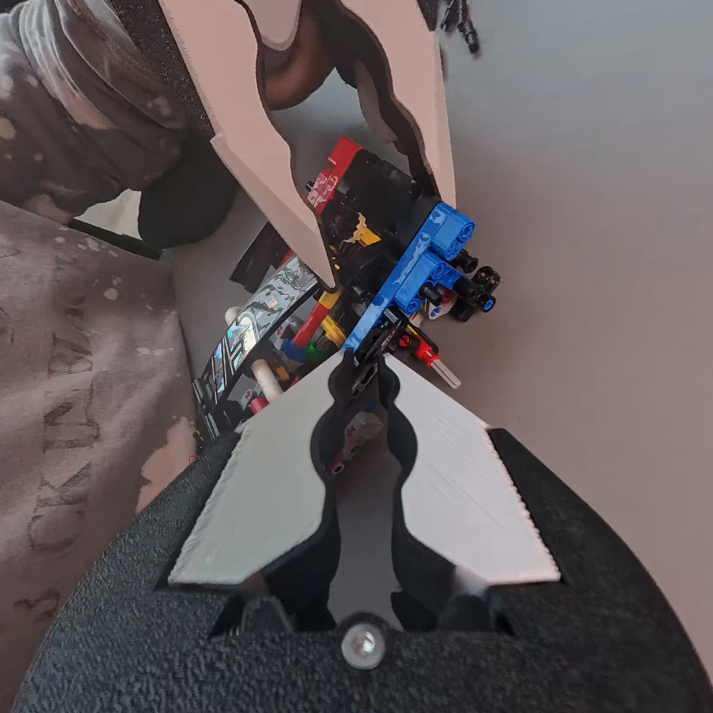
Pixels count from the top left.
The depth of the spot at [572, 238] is 159mm.
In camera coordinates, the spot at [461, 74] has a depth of 214mm.
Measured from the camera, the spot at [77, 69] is 297mm away.
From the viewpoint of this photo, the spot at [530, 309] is 164mm away.
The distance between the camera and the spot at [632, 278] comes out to 142mm.
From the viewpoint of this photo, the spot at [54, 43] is 292mm away.
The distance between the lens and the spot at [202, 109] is 140mm.
